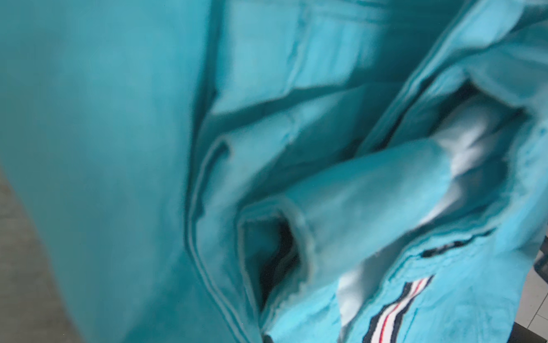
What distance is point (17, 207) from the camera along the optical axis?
1.90 inches

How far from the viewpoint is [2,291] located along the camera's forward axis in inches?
2.05

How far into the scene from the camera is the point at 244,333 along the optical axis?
0.092 meters

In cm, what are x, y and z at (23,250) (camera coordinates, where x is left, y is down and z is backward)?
(5.1, 1.5, -5.2)

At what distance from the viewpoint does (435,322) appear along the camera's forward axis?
0.169 meters

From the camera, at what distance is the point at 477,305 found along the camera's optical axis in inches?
7.47

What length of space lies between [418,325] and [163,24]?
180mm

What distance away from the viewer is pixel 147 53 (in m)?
0.046

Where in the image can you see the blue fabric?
(97, 99)

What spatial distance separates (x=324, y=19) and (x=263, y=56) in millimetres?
17

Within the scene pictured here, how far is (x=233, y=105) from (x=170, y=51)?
0.015 meters

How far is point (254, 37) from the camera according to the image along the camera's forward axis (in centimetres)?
5.3

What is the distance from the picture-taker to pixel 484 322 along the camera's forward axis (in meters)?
0.193

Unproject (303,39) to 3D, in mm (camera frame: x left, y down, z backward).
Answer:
(-6, -26, -60)
